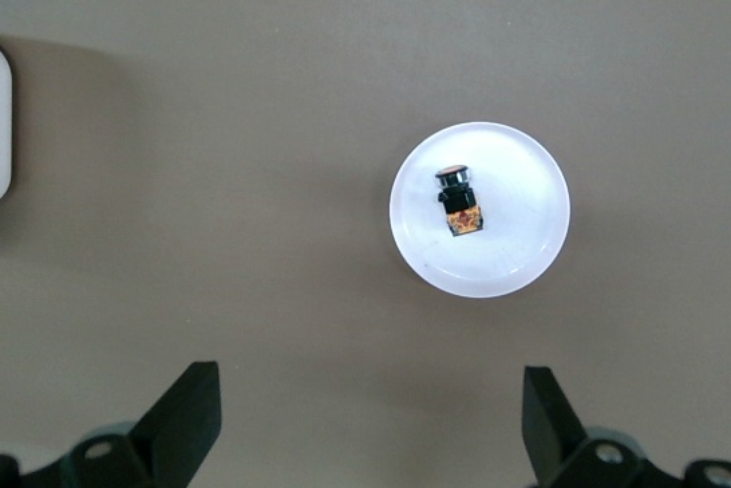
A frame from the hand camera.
- end effector approach distance the switch at (458, 199): 36.0 cm.
- L/R of the switch at (458, 199) w.r.t. gripper: Right.
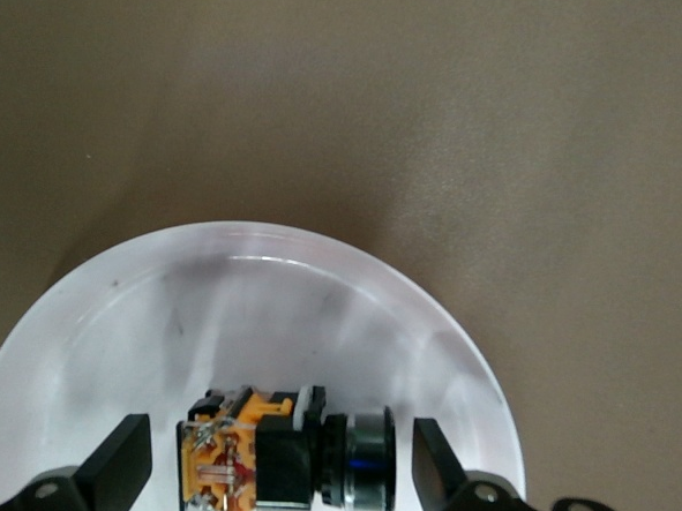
- L/R of the pink plate at (105, 335) w.r.t. gripper: Left.
